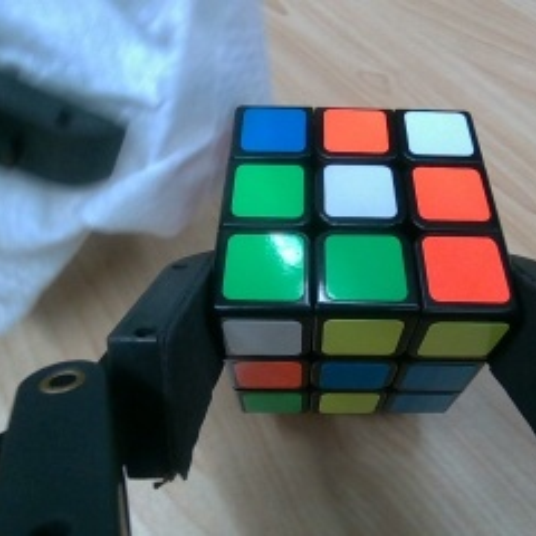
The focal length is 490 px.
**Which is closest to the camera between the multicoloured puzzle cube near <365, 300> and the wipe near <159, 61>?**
the multicoloured puzzle cube

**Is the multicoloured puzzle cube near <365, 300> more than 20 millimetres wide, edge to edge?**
yes

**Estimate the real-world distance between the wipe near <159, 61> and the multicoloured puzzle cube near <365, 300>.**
approx. 68 millimetres

